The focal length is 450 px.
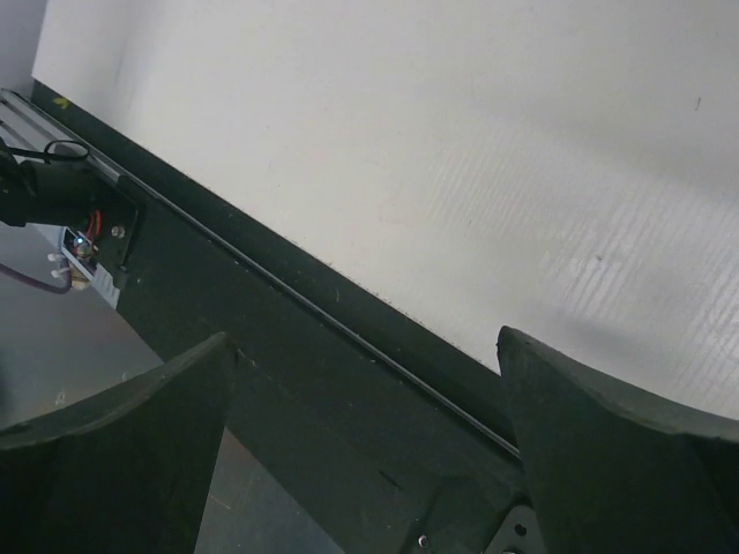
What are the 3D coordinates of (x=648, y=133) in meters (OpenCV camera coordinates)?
(0.138, -0.074, 0.222)

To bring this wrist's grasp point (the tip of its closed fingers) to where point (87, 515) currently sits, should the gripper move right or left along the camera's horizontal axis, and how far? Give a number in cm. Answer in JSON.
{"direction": "left", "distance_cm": 4.4}

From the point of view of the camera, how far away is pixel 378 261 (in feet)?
1.002

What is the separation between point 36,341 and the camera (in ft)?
1.920

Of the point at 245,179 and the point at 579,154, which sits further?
the point at 245,179

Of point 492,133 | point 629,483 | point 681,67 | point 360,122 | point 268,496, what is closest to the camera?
point 629,483

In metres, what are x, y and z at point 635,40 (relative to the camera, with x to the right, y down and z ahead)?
(0.133, -0.122, 0.224)

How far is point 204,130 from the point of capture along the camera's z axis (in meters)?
0.402

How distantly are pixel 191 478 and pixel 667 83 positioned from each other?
10.30 inches

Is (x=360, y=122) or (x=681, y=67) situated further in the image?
(x=360, y=122)

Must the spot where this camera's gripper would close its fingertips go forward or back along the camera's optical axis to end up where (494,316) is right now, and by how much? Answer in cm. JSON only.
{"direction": "forward", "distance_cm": 11.4}

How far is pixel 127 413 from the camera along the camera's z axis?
0.083m

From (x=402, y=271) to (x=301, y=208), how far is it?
0.325 feet

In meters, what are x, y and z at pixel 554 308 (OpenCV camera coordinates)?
(0.100, 0.014, 0.245)

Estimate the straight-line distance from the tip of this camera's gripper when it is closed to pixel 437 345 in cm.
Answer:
14.4

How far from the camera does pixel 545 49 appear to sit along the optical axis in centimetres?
24.8

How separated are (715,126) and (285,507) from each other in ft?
1.187

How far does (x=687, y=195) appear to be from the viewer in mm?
213

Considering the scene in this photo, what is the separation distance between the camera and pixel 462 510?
26.8 centimetres

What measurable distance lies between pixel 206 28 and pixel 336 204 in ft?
0.747

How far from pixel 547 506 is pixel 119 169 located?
1.708ft

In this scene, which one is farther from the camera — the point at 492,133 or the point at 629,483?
the point at 492,133

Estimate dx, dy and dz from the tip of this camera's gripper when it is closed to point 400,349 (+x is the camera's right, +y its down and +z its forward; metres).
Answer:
(0.021, 0.026, 0.151)

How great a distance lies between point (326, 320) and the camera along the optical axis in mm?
334

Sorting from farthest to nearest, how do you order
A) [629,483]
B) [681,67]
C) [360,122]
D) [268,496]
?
1. [268,496]
2. [360,122]
3. [681,67]
4. [629,483]

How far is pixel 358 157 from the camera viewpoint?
0.314m

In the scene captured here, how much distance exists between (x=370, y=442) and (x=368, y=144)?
203 millimetres
